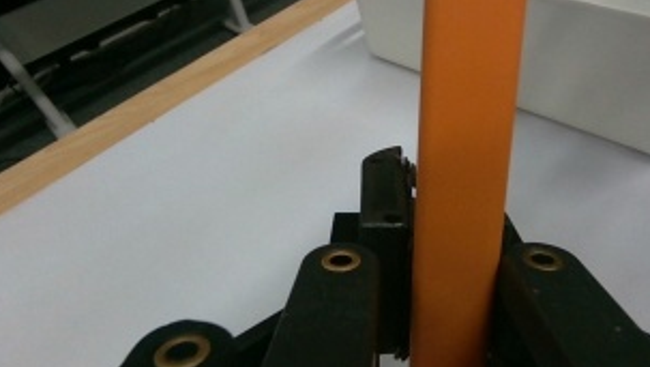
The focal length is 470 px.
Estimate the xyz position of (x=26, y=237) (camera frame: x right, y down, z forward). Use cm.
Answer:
(-20.7, 3.7, 34.6)

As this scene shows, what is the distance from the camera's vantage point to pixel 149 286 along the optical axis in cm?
29.0

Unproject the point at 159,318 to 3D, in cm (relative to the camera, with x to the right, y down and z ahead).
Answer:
(-9.2, 7.6, 27.2)

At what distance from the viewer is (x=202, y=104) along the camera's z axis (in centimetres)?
41.9

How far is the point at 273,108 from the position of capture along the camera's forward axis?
39.2cm

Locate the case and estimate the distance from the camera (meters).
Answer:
[464, 181], 0.068 meters

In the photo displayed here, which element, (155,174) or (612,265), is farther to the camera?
(155,174)

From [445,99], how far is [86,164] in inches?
15.34

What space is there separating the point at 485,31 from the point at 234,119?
346 mm

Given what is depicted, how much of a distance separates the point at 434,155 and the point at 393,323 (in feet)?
0.115

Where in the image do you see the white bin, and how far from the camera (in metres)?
(612, 52), 0.240 metres

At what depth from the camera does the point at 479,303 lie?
0.074 metres

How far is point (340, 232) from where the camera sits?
0.323 ft

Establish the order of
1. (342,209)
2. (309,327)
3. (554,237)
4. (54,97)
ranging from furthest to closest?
(54,97), (342,209), (554,237), (309,327)

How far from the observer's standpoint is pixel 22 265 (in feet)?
1.074

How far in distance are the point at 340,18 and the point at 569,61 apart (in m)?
0.271

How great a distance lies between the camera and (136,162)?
0.380m

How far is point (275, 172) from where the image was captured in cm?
33.7
